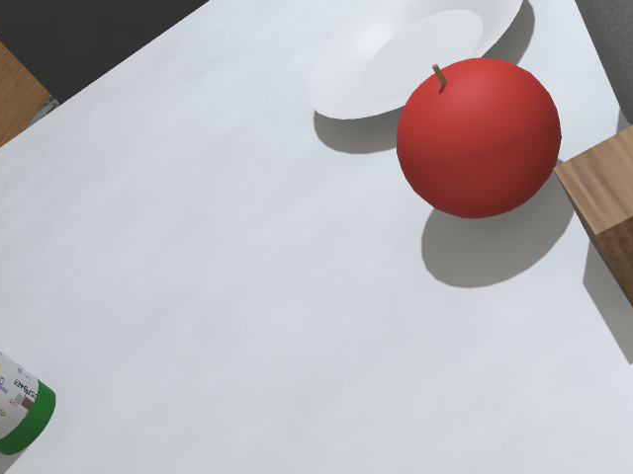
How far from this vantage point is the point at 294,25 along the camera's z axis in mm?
668

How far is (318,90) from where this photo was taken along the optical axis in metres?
0.53

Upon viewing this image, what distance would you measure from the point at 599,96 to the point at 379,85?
0.16 meters

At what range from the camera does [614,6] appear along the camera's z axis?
1.032 feet

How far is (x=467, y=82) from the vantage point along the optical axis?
1.135 ft

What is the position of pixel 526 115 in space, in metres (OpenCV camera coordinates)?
(0.088, -0.051, 0.339)

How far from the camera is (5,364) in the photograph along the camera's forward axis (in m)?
0.46

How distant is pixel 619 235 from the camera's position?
284 millimetres

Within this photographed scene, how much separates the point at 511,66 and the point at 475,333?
0.387 ft

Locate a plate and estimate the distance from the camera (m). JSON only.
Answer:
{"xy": [400, 51], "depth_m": 0.531}

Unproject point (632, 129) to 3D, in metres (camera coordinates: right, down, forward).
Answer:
(0.121, -0.041, 0.307)

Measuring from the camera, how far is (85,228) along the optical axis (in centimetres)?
62.4

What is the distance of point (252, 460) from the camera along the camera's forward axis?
0.36 meters

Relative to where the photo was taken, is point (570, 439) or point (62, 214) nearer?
point (570, 439)

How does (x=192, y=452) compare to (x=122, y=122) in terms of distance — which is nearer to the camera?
(x=192, y=452)

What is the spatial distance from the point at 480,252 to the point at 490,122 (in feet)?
0.22

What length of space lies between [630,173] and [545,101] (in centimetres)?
6.7

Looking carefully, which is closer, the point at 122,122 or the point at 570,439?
the point at 570,439
